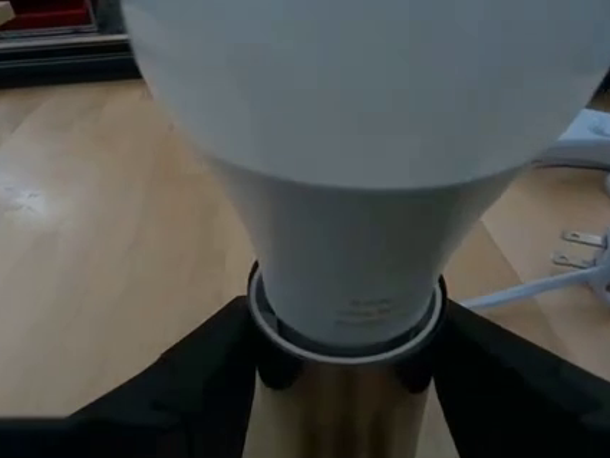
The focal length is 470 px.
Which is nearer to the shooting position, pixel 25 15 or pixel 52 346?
pixel 52 346

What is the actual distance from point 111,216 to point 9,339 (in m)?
0.086

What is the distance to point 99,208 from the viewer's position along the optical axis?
10.18 inches

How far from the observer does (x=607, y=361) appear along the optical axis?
0.166 metres

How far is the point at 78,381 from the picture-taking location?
0.167 m

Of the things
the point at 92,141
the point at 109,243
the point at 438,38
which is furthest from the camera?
the point at 92,141

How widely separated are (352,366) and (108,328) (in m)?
0.139

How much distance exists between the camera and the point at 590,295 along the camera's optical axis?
193mm

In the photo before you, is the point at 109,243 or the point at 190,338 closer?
the point at 190,338

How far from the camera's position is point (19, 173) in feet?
0.966

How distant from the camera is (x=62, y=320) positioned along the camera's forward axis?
0.191 m

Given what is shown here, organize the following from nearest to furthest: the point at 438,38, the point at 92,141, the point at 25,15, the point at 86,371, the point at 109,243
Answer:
the point at 438,38 < the point at 86,371 < the point at 109,243 < the point at 92,141 < the point at 25,15

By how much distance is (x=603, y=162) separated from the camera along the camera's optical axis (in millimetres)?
255

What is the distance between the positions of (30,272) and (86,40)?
0.336m

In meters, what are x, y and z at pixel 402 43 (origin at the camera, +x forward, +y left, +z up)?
(0.043, -0.009, 0.017)

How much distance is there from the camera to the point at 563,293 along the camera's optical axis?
19.4cm

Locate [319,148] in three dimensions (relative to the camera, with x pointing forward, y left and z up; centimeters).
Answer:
(4.8, -0.1, 0.8)

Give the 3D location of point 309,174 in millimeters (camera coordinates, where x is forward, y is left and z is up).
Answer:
(50, 0, 6)

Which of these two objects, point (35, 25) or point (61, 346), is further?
point (35, 25)

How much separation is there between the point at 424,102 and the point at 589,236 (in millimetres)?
203

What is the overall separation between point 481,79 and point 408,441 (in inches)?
3.50

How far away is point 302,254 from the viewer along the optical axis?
6.5 cm

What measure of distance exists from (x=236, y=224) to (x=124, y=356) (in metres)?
0.090
